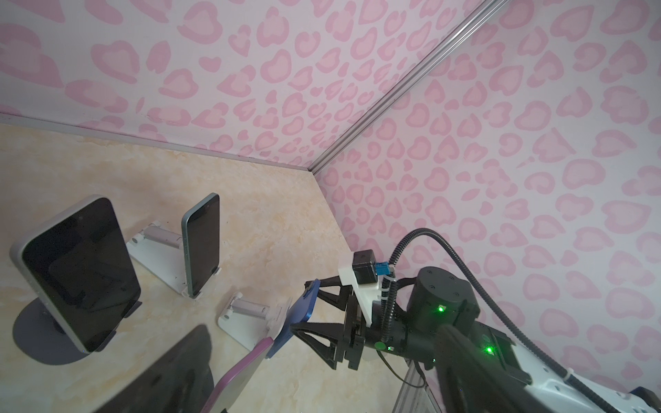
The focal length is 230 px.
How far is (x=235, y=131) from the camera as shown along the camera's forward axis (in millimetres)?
585

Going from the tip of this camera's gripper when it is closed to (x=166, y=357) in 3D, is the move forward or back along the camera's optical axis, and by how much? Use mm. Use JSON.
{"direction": "back", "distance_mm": 21}

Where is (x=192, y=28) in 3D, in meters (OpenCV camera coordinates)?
(-0.203, -0.260, 0.360)

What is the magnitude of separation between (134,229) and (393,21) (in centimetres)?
65.2

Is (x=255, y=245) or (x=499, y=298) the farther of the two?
(x=499, y=298)

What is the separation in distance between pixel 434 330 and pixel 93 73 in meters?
0.589

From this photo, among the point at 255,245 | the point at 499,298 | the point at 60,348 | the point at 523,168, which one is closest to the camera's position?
the point at 60,348

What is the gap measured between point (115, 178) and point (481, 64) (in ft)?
2.885

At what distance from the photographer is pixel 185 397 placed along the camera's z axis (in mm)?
79

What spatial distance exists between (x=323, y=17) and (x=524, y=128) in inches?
22.00

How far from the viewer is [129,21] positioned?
317mm

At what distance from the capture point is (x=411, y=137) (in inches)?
29.52

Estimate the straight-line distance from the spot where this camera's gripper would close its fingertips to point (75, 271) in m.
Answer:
0.232

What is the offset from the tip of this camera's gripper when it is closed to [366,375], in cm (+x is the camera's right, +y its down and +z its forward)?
(10.8, 34.3, 47.7)

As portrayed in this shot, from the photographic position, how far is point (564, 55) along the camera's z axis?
0.543 metres

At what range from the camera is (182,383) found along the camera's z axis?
7.5 cm

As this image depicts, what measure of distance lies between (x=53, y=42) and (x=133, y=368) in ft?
1.328

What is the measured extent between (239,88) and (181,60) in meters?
0.116

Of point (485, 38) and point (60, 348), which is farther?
point (485, 38)

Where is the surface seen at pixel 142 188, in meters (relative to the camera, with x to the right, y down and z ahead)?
(-0.316, -0.028, 0.403)

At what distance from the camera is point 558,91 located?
1.810ft

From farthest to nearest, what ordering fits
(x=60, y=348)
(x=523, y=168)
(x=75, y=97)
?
1. (x=523, y=168)
2. (x=75, y=97)
3. (x=60, y=348)

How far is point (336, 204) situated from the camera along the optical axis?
0.917 m

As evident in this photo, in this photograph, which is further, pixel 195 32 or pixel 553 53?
pixel 553 53

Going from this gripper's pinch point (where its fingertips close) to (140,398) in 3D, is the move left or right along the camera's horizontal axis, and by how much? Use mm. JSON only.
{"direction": "left", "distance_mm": 47}

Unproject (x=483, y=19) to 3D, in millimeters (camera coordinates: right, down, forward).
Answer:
(428, -465, 613)

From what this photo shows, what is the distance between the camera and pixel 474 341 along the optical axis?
30.8cm
